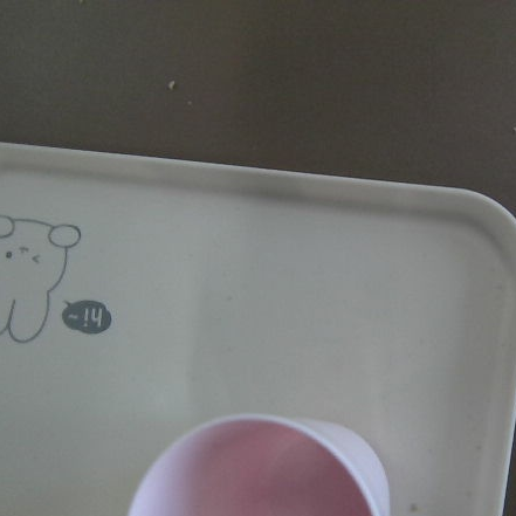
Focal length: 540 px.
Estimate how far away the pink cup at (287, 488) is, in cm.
20.7
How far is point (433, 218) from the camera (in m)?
0.234
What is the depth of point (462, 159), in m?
0.239
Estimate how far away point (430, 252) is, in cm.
23.3
